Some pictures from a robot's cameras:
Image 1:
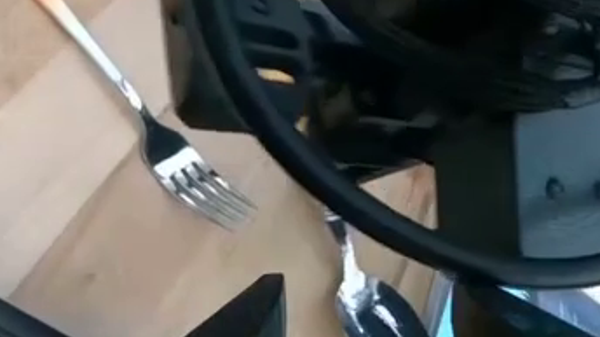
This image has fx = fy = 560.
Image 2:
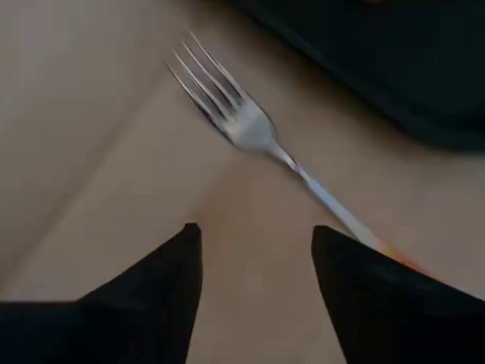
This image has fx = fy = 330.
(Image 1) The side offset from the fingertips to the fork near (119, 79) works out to 10 cm left.
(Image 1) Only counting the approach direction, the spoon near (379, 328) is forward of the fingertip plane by 12 cm.
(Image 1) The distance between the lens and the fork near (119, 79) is 24 cm.
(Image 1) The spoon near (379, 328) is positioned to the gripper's right.
